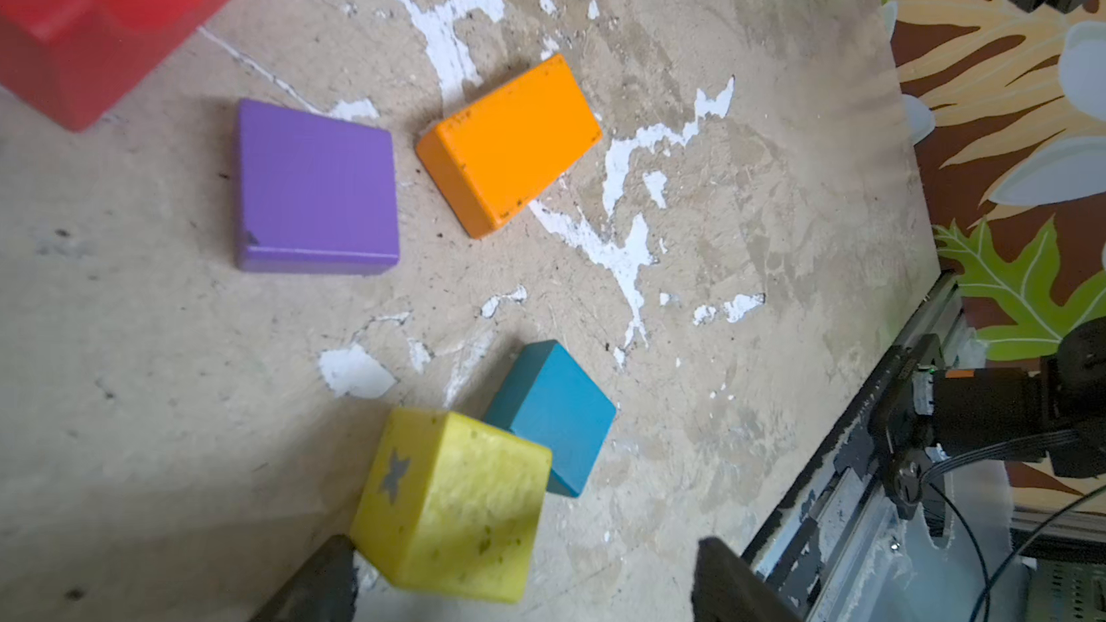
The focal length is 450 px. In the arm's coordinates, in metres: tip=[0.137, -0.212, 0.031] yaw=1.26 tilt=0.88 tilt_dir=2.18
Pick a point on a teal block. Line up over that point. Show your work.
Teal block: at (552, 416)
Going straight down, the gripper lands at: (520, 570)
Offset right in the picture ≈ 0.019 m
Offset up in the picture ≈ 0.029 m
Picture right, in the arm's axes = (cos(yaw), sin(yaw)) = (cos(1.26), sin(1.26)) = (0.306, 0.952)
Picture up, in the arm's axes = (-sin(yaw), cos(yaw)) = (-0.952, 0.306)
Move = offset right · picture right + offset up · picture up = 0.019 · (0.306, 0.952) + 0.029 · (-0.952, 0.306) = (-0.022, 0.027) m
New position = tip + move = (0.137, -0.212) + (-0.022, 0.027) = (0.115, -0.185) m
Length of the move = √((-0.022)² + 0.027²) = 0.035 m
Lined up to begin with (within 0.02 m)? 0.035 ≥ 0.02, so no
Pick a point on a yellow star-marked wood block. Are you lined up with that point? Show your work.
Yellow star-marked wood block: at (451, 505)
Going straight down, the gripper lands at: (520, 570)
Offset right in the picture ≈ -0.016 m
Offset up in the picture ≈ 0.015 m
Picture right, in the arm's axes = (cos(yaw), sin(yaw)) = (cos(1.26), sin(1.26)) = (0.306, 0.952)
Picture up, in the arm's axes = (-sin(yaw), cos(yaw)) = (-0.952, 0.306)
Move = offset right · picture right + offset up · picture up = -0.016 · (0.306, 0.952) + 0.015 · (-0.952, 0.306) = (-0.019, -0.011) m
New position = tip + move = (0.137, -0.212) + (-0.019, -0.011) = (0.118, -0.223) m
Length of the move = √((-0.019)² + (-0.011)²) = 0.022 m
Lined up (within 0.02 m)? 0.022 ≥ 0.02, so no
